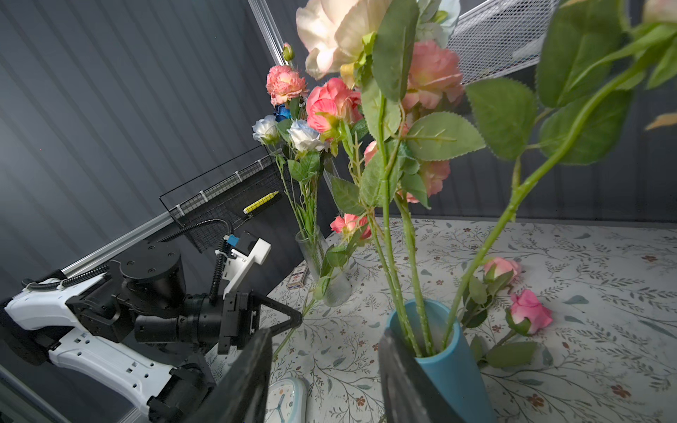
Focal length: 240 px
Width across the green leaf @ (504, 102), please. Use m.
about 0.031 meters
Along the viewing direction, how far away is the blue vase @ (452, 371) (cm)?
about 20.6 centimeters
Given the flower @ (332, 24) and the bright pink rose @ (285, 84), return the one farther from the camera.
the bright pink rose
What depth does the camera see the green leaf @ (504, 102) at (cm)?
about 12.3 centimeters
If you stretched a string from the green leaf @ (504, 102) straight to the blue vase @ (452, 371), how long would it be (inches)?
about 8.0 inches
